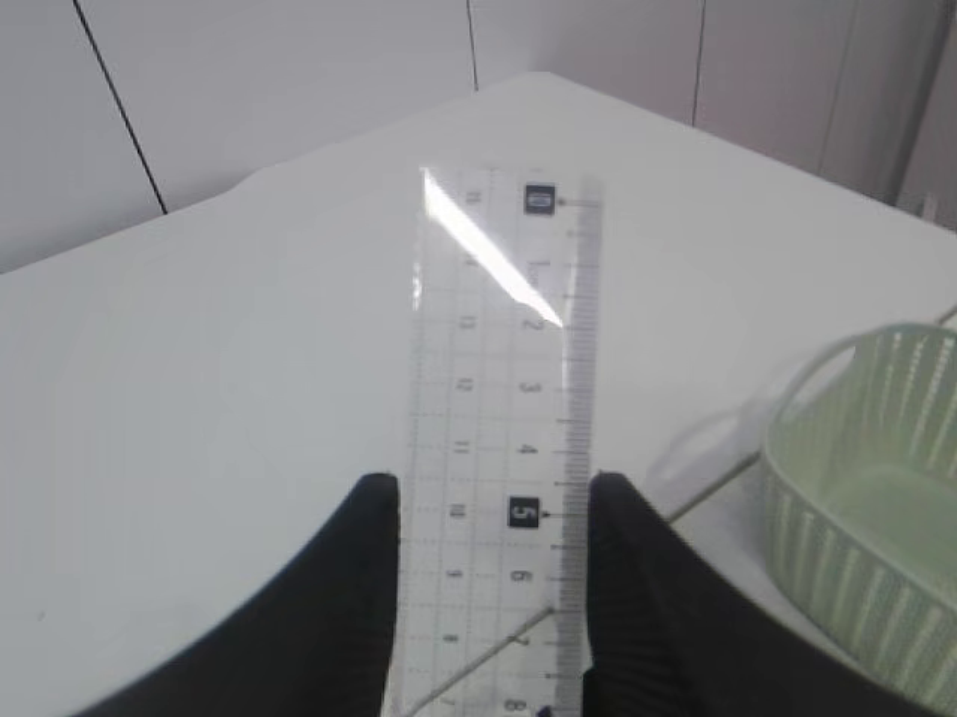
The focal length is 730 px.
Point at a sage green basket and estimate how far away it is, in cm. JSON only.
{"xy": [859, 454], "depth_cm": 42.8}
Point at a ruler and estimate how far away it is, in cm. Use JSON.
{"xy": [489, 635], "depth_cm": 12.0}
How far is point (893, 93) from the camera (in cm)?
149.6
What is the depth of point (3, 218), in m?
0.692
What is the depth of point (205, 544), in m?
0.439
